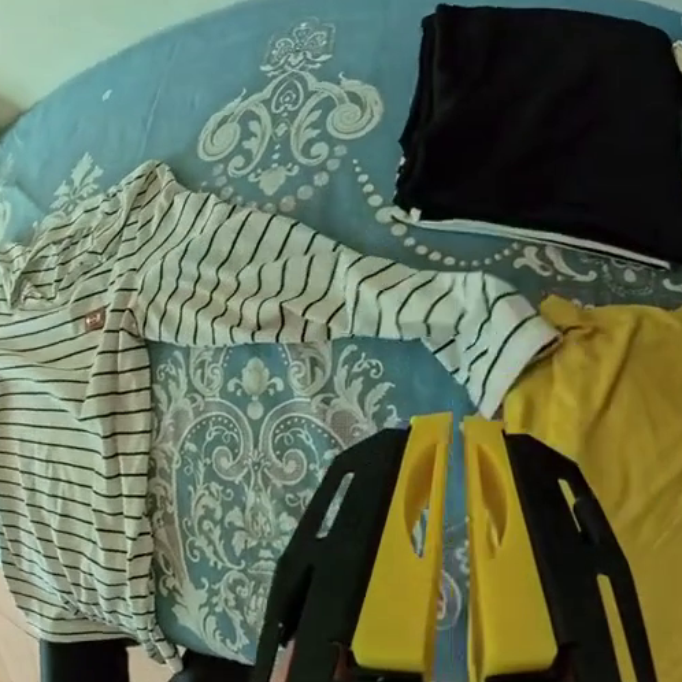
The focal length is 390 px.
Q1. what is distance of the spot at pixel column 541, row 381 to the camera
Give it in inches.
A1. Its depth is about 9.6 inches.

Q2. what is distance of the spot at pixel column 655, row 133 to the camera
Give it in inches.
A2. Its depth is about 12.9 inches.

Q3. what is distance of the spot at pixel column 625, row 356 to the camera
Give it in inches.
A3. Its depth is about 8.6 inches.

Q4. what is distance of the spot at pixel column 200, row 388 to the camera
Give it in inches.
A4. Its depth is about 18.0 inches.

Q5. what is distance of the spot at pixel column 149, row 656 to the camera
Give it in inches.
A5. Its depth is about 16.0 inches.

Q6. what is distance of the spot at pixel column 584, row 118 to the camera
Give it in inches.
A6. Its depth is about 13.7 inches.

